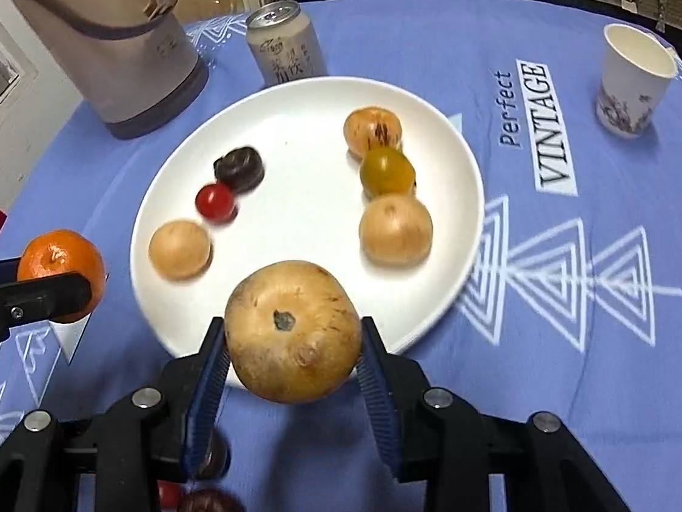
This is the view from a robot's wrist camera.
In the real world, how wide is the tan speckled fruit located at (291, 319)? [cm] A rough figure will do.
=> Somewhere near 4 cm.
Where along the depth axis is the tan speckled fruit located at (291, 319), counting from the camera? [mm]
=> 103 mm.
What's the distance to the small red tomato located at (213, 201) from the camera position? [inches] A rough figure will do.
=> Maybe 11 in.
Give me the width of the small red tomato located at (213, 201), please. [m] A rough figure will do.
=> 0.03 m wide.
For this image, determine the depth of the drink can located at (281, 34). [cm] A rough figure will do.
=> Approximately 29 cm.
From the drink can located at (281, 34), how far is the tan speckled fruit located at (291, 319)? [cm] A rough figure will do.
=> I'd say 28 cm.
